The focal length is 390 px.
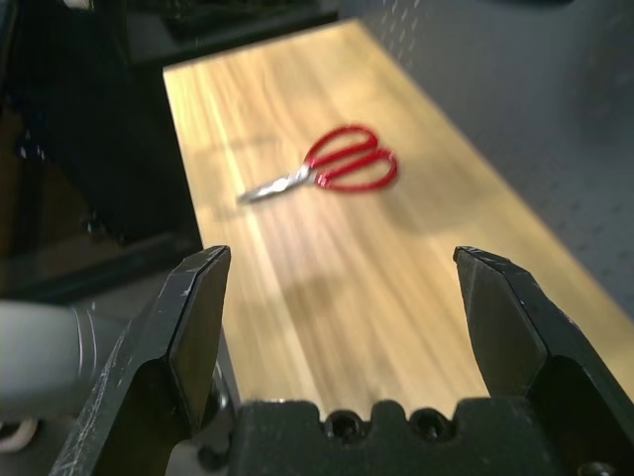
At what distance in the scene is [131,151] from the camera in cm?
81.2

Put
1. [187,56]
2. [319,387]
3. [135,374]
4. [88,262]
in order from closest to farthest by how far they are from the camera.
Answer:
[135,374] < [319,387] < [187,56] < [88,262]

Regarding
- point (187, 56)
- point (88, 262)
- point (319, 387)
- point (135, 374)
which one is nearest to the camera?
point (135, 374)

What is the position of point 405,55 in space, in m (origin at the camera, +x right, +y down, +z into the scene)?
(0.112, -0.216, 0.467)

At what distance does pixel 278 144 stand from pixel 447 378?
286mm

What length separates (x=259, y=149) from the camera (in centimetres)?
42.4

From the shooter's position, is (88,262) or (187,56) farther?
(88,262)

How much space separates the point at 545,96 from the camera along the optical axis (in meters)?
0.296

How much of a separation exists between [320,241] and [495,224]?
0.156 meters

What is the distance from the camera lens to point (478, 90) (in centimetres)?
36.4

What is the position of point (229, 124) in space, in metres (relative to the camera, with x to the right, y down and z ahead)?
(-0.096, -0.128, 0.453)

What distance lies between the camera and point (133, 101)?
637 mm

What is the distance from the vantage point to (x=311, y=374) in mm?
275

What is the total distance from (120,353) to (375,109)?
0.428m

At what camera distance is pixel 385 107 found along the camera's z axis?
45.4cm

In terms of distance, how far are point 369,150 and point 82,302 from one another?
933 mm

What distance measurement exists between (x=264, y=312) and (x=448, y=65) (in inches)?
12.01

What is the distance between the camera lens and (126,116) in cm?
65.2

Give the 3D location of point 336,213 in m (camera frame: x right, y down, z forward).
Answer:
(0.022, -0.020, 0.365)

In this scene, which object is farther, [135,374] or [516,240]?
[516,240]

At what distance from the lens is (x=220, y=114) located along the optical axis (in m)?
0.464

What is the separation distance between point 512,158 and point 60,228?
1.232 meters
